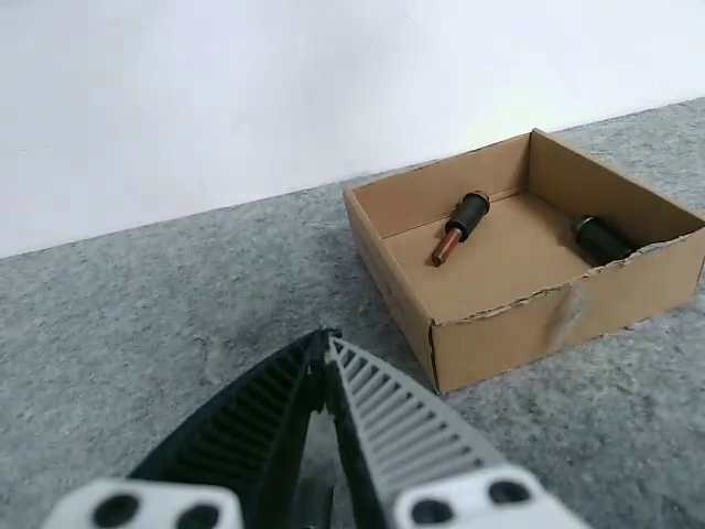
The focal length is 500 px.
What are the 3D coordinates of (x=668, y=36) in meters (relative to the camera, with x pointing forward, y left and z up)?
(0.423, -0.268, 0.194)

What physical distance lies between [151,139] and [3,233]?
170 mm

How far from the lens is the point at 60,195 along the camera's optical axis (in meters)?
0.443

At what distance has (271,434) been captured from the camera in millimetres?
96

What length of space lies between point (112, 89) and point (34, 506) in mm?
304

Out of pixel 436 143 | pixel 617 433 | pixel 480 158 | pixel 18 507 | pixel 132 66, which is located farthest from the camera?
pixel 436 143

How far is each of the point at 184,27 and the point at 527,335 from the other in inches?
13.09

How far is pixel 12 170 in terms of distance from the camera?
1.397 ft

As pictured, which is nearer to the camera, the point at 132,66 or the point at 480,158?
the point at 480,158

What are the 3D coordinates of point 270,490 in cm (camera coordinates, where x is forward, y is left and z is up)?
(8.5, 1.4, -3.9)

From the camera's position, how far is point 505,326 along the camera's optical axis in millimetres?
233

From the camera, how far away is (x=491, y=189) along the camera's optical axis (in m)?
0.376

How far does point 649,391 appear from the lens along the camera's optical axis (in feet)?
0.760

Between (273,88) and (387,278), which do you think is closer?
(387,278)

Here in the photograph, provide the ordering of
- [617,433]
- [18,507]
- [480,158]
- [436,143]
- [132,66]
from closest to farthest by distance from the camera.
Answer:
[617,433] < [18,507] < [480,158] < [132,66] < [436,143]

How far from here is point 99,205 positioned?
0.452 meters

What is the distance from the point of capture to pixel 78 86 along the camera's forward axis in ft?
1.296

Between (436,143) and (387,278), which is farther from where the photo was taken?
(436,143)

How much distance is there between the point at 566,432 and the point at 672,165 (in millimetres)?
258

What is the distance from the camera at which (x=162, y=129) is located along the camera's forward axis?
0.421 m

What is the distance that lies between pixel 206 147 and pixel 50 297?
174 millimetres

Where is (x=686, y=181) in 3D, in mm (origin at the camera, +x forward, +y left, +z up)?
(357, -239, 59)

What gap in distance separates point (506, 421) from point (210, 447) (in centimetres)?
17.8
